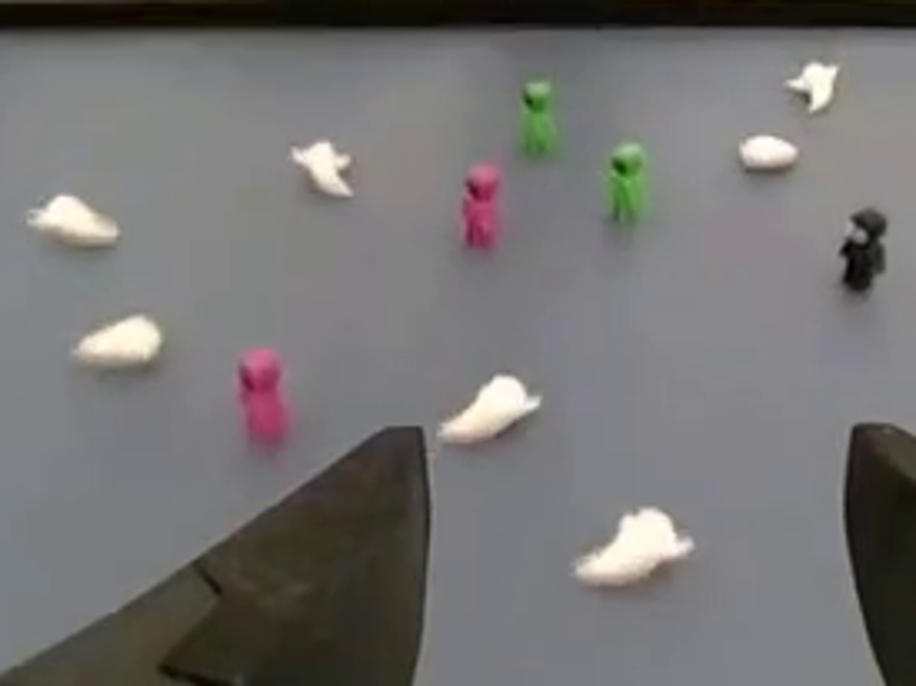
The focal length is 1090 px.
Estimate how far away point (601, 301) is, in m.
0.426
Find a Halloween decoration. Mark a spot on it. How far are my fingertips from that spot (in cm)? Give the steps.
Where the fingertips would meet: pixel (644, 487), depth ≈ 10.9 cm
Halloween decoration: pixel (634, 551), depth ≈ 32.0 cm
Ahead = object depth - fingertip depth = 32.0 - 10.9 = 21.1 cm
Right of the fingertips ≈ 1.8 cm
Down from the fingertips ≈ 5.5 cm
Distance = √(ahead² + right² + down²) = √(21.1² + 1.8² + 5.5²) = 21.9 cm
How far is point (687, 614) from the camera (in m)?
0.313
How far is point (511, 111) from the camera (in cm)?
54.6
